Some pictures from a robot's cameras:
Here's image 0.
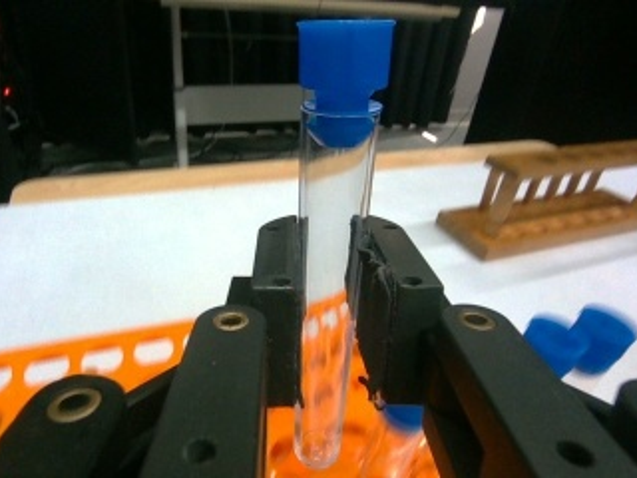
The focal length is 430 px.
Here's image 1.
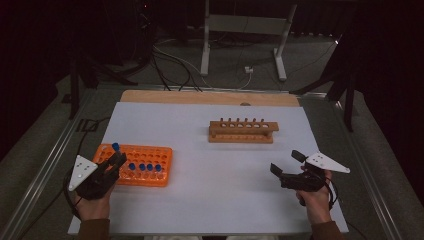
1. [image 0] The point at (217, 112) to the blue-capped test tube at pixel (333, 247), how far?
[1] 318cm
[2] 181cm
[2]
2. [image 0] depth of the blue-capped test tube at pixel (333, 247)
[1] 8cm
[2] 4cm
[1]
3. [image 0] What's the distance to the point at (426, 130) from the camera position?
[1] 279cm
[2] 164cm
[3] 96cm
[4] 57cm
[1]
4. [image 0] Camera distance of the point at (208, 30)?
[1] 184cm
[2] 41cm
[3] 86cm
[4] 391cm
[1]
